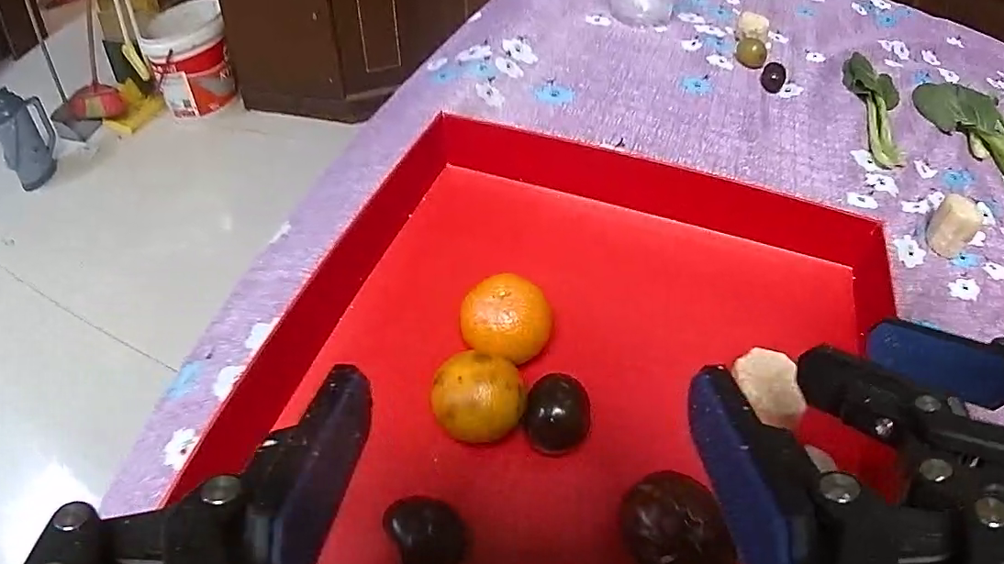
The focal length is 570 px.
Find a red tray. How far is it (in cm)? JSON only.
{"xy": [663, 271], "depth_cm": 25.8}
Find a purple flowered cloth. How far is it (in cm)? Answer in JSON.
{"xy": [545, 60], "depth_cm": 39.4}
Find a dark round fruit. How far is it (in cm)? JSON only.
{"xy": [556, 420], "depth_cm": 18.3}
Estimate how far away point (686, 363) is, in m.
0.222
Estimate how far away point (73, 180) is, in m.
1.408
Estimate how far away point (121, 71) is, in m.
1.657
